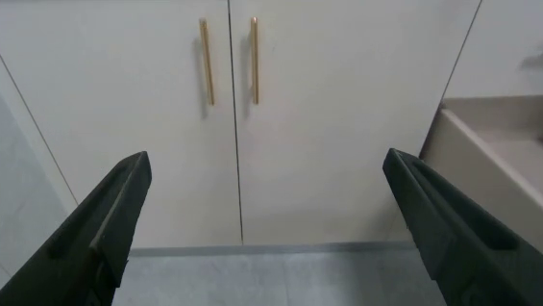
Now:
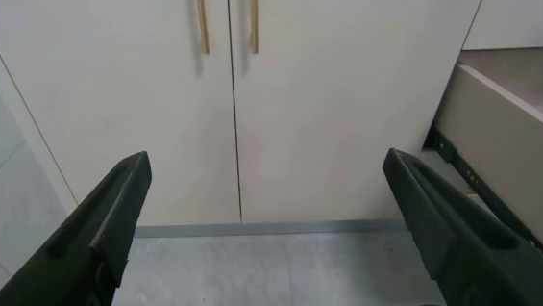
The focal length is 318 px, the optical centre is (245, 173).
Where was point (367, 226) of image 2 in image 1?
[361, 246]
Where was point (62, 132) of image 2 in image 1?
[79, 168]
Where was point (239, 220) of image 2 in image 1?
[240, 242]
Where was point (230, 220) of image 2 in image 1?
[231, 242]
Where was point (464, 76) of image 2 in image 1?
[445, 121]
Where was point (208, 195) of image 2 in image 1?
[211, 221]
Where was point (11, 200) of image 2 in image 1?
[32, 232]
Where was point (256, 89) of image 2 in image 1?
[256, 131]
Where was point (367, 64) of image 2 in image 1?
[357, 111]
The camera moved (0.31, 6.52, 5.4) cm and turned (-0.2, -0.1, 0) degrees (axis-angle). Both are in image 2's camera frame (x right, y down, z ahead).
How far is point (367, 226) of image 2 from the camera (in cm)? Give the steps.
Same point in image 1: (361, 246)
Lens distortion: small
Without the rotation = (361, 246) rotated by (0.2, 0.1, 0) degrees = (362, 245)
Parallax in y = 245 - 226 = 19 px
Pixels from centre = 245 - 173 = 72 px
Depth = (focal length × move down - pixels from centre × move ahead) / parallax = (318 × 6.52 - 72 × 5.4) / 19 = (2073.36 - 388.8) / 19 = 1684.56 / 19 = 88.7 cm
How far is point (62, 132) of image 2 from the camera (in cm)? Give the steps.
Same point in image 1: (79, 168)
Lens distortion: small
Without the rotation = (79, 168) rotated by (0.2, 0.1, 0) degrees = (80, 167)
Parallax in y = 167 - 132 = 35 px
Pixels from centre = 167 - 173 = -6 px
Depth = (focal length × move down - pixels from centre × move ahead) / parallax = (318 × 6.52 - (-6) × 5.4) / 35 = (2073.36 - (-32.4)) / 35 = 2105.76 / 35 = 60.2 cm
